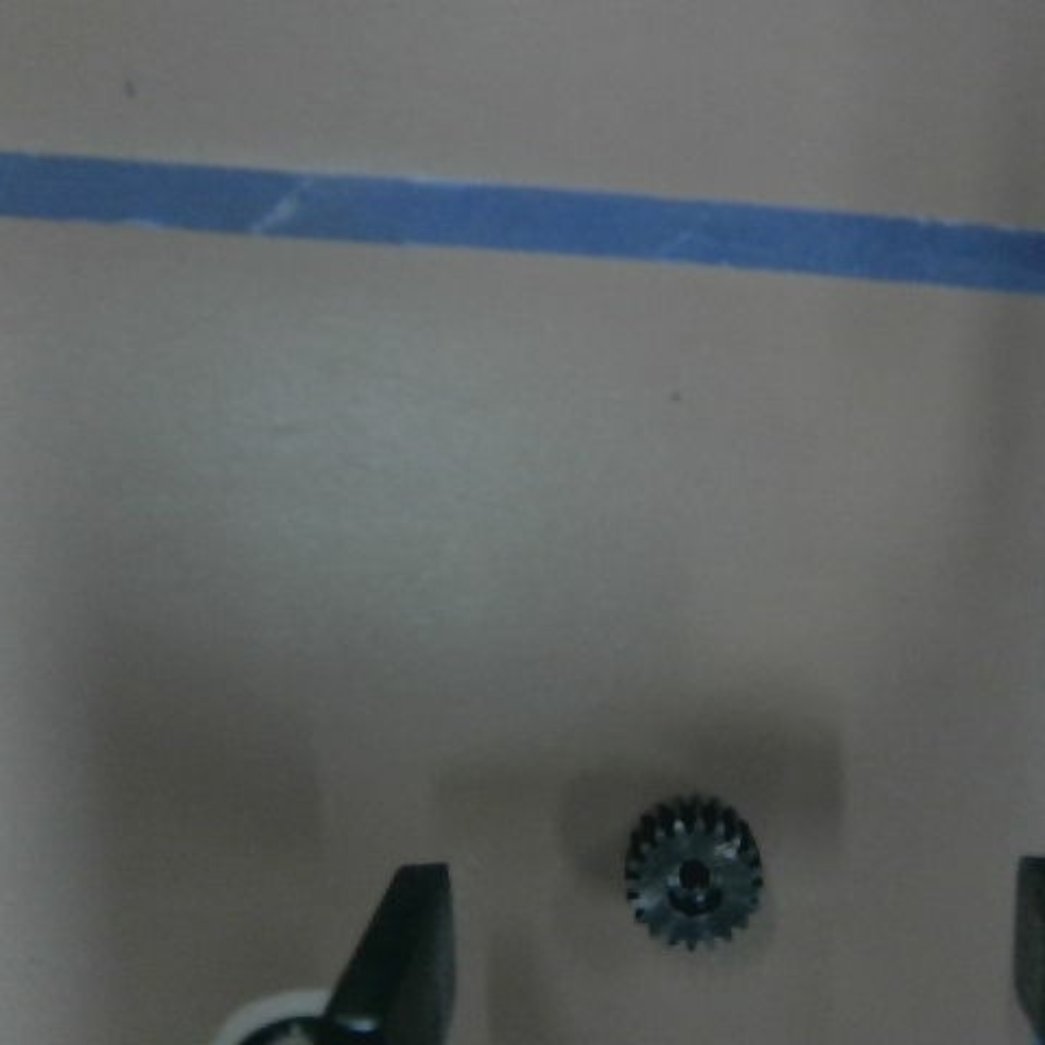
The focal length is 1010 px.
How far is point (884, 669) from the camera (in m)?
0.166
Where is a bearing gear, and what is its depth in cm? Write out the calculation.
Pixel: (695, 858)
Opposite edges: (683, 799), (701, 941)
Apparent span = sqrt((701 - 683)^2 + (941 - 799)^2) = 143 px
Actual span: about 2.2 cm
Distance = focal length * actual span / apparent span = 1010 * 2.2 / 143 = 15.5 cm
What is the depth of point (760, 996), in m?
0.172
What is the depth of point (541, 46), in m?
0.154
